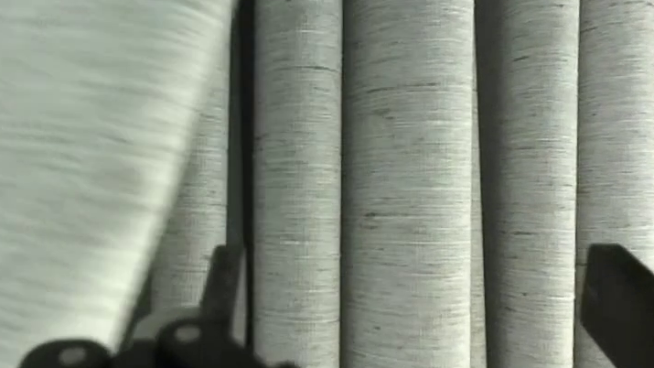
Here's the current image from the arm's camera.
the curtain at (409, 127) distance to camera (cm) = 45.3
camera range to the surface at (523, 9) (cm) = 50.7
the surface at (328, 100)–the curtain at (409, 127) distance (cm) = 5.7
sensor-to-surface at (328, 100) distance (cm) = 45.8
